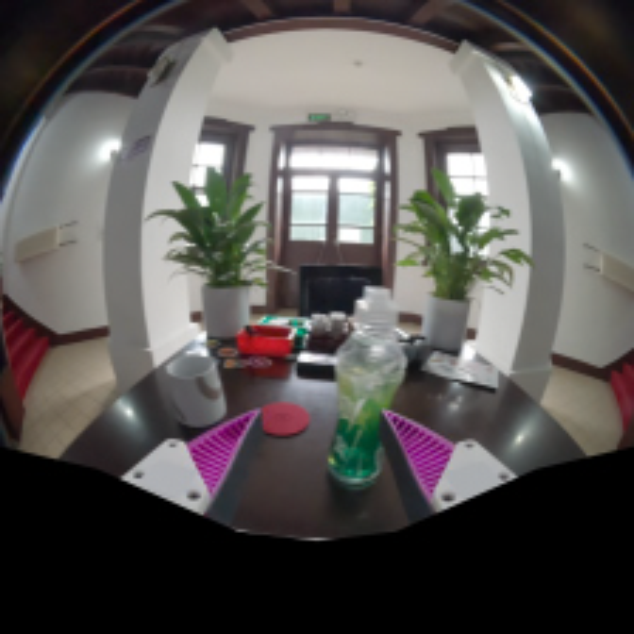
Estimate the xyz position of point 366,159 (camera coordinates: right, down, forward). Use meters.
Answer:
(0.742, -2.411, 3.228)

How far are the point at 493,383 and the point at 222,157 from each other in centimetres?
429.4

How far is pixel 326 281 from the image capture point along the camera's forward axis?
119.1 cm

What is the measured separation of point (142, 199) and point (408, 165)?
11.175 feet

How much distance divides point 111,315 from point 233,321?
43.23 inches

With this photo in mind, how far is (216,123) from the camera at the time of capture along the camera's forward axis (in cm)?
257.8

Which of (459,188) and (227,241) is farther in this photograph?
(459,188)

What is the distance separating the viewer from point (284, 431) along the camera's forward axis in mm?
340

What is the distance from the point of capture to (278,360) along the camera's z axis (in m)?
0.591

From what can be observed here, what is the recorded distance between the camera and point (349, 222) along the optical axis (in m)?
3.557

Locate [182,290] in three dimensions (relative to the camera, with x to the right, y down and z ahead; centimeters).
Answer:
(-92.3, -17.3, 149.4)

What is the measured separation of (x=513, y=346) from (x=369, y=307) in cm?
132.8

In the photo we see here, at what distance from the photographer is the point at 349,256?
145.68 inches

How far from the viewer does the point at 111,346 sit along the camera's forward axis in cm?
114.0

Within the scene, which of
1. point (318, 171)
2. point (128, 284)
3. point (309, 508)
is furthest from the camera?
point (318, 171)

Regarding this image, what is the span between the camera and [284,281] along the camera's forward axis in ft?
12.654

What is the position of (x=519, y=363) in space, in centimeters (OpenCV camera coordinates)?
(113.4, 27.2, 102.0)

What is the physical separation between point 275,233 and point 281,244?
239 millimetres

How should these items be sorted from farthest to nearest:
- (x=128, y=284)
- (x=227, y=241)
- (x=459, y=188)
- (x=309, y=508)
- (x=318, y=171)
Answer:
(x=318, y=171), (x=459, y=188), (x=128, y=284), (x=227, y=241), (x=309, y=508)

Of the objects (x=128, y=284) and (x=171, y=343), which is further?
(x=171, y=343)

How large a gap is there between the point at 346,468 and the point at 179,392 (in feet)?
0.824

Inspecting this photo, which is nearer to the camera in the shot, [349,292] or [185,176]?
[349,292]

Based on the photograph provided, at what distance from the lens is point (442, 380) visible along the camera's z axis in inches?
19.84
